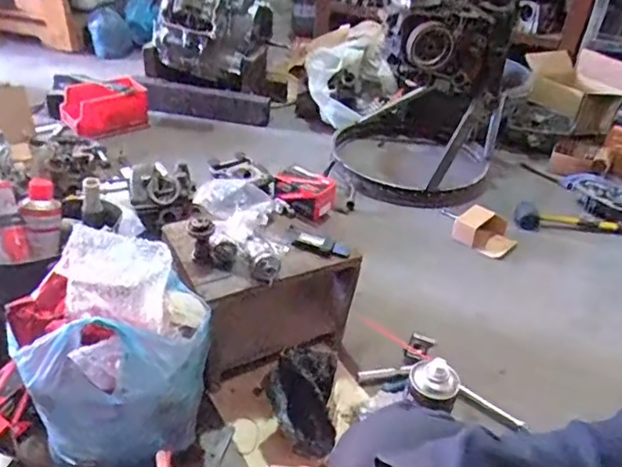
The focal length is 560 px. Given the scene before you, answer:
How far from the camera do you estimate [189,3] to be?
151.2 centimetres

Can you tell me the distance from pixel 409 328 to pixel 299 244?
27.9 cm

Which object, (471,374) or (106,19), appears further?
(106,19)

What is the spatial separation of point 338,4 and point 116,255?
1.880 meters

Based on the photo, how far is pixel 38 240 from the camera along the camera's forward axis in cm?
91.0

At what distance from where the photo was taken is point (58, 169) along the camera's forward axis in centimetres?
134.0

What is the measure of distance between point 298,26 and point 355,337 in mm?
1931

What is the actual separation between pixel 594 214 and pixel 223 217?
105.8 cm

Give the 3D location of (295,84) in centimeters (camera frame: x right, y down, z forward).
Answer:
(-5.4, -53.0, 198.2)

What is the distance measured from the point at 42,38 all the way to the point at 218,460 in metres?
2.177

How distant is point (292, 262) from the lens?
2.961ft

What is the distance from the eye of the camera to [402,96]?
67.77 inches

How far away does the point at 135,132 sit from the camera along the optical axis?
179.2cm

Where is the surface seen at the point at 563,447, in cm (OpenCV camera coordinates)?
(15.8, 13.3, 34.9)

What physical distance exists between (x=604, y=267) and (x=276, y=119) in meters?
1.073

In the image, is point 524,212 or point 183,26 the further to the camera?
point 183,26

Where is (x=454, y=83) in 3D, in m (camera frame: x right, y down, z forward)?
(0.383, -0.399, 1.484)

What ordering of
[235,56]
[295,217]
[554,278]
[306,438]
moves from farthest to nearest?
[235,56] > [554,278] > [295,217] > [306,438]

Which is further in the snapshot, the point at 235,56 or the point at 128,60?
the point at 128,60

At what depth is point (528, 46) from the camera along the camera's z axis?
6.727ft

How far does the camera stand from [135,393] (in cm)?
60.6

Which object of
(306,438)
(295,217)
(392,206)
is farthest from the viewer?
(392,206)

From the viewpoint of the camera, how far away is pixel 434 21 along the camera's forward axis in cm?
130.5
